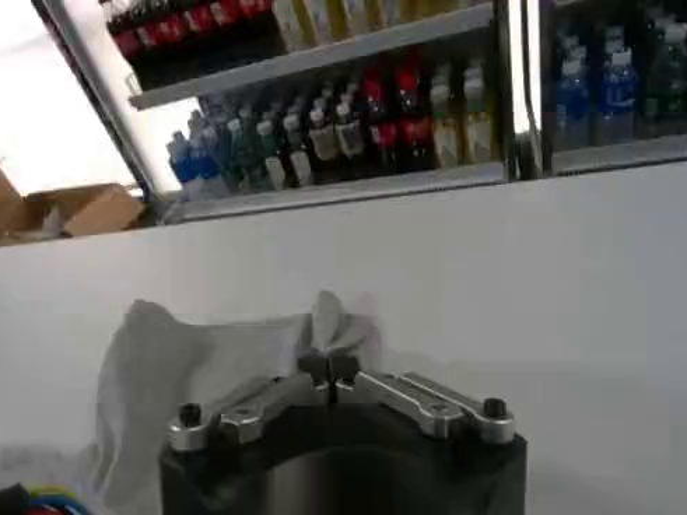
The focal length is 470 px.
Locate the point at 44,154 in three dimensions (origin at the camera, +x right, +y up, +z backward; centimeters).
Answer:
(-151.4, 52.0, -224.8)

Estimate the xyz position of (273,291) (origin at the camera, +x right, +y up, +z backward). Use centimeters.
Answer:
(-4.2, -2.1, -27.6)

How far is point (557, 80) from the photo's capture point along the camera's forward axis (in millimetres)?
930

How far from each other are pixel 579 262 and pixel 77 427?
269 mm

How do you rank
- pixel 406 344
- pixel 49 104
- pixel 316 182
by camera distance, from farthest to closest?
1. pixel 49 104
2. pixel 316 182
3. pixel 406 344

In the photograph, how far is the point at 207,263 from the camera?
0.320 metres

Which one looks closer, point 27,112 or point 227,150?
point 227,150

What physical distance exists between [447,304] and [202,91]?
3.404 ft

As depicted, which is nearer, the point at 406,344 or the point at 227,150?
the point at 406,344

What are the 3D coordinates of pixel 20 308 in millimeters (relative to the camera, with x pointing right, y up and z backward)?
(-254, -40, -346)

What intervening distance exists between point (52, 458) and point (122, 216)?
200.0 centimetres

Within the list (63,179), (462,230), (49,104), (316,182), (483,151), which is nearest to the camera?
(462,230)

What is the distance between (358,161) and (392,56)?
25.2 cm

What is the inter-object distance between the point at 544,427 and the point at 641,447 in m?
0.030

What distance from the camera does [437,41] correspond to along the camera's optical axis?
1.080 metres

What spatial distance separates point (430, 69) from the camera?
1101mm

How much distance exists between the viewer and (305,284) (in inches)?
10.73

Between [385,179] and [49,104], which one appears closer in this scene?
[385,179]

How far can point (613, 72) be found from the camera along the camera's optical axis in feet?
2.960

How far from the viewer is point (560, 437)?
169mm

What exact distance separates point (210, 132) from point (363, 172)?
0.410 meters

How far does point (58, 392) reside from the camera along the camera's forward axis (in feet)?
0.846

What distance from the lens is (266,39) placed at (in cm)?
104.6
